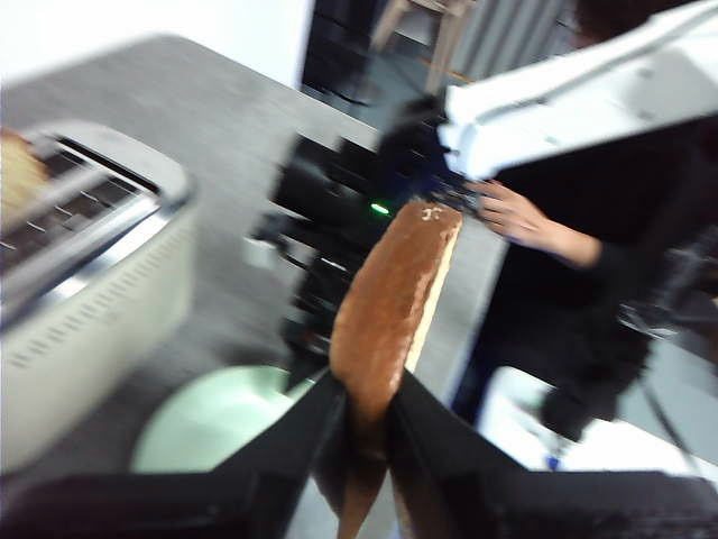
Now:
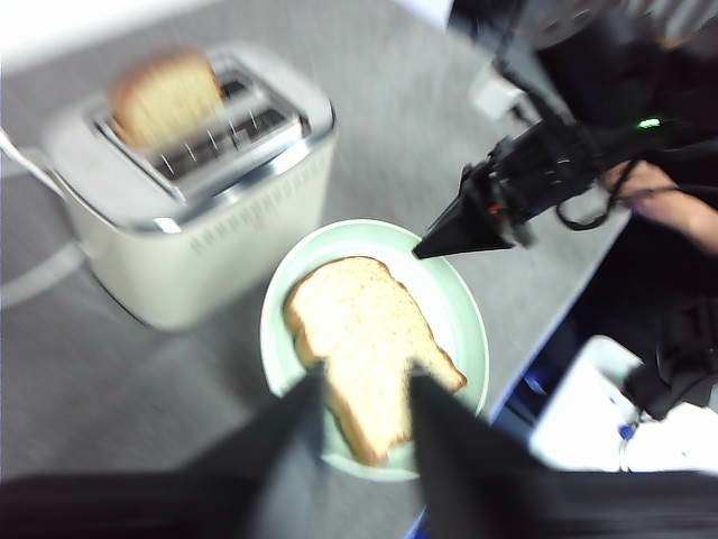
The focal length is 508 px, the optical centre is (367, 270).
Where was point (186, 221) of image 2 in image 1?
[3, 332]
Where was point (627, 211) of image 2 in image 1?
[501, 241]
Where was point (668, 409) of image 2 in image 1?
[580, 428]
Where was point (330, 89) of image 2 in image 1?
[185, 157]
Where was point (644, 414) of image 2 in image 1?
[562, 439]
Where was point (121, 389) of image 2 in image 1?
out of view
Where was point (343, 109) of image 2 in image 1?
[203, 176]
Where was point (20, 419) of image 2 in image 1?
out of view
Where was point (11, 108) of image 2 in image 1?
out of view
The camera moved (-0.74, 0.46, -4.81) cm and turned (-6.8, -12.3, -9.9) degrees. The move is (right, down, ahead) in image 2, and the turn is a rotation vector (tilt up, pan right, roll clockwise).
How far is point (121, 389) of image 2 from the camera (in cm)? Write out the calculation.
Match in image 1: out of view, so can't triangulate
Depth ≈ 49.7 cm
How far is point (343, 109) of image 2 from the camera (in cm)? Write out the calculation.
Match in image 1: (203, 176)
Lens distortion: small
Corrected for the turn = (203, 176) rotated by (6.8, 12.3, 9.9) degrees = (337, 100)
Disparity in y = 100 − 109 = -9 px, too small to triangulate
Depth ≈ 80.4 cm
